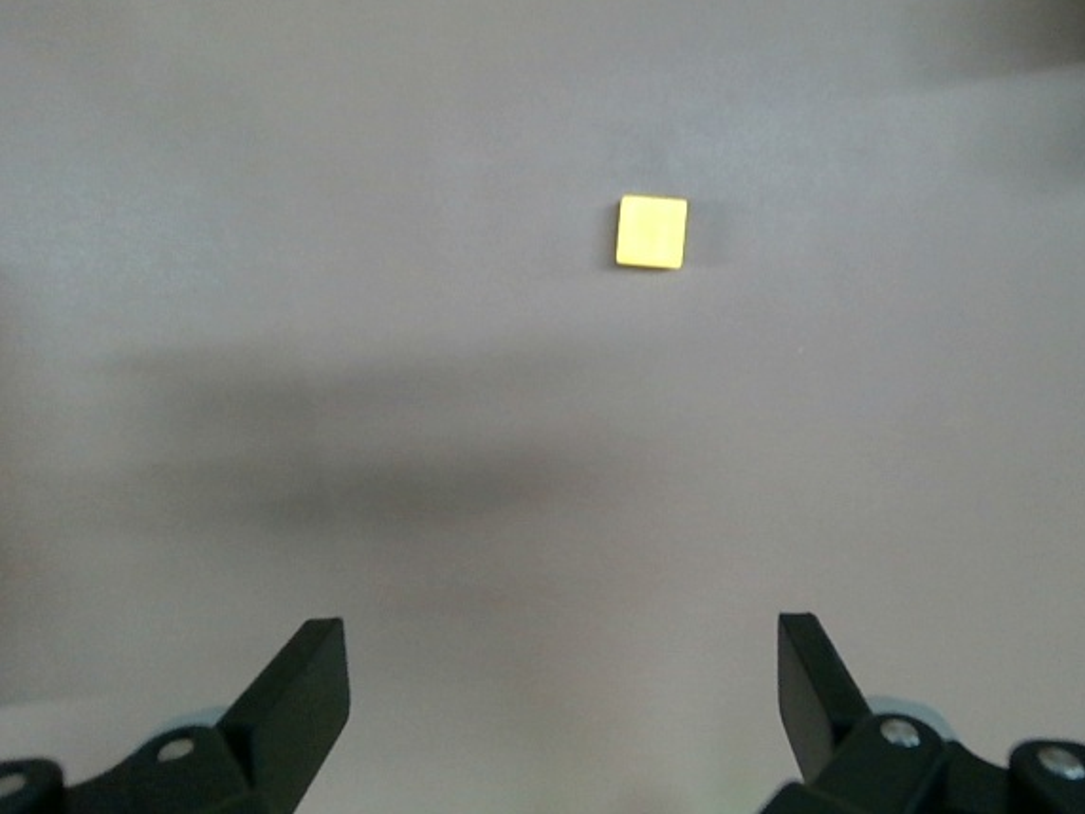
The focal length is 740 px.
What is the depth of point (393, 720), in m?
0.654
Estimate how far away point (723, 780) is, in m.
0.664
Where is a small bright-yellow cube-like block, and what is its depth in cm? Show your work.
Position in the image: (651, 240)
Opposite edges: (648, 265), (654, 197)
Size in pixels = sqrt((654 - 648)^2 + (265 - 197)^2) = 68 px
True size: about 5.1 cm
Depth = focal length * true size / size in pixels = 740 * 5.1 / 68 = 55.5 cm
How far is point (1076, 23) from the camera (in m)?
0.567
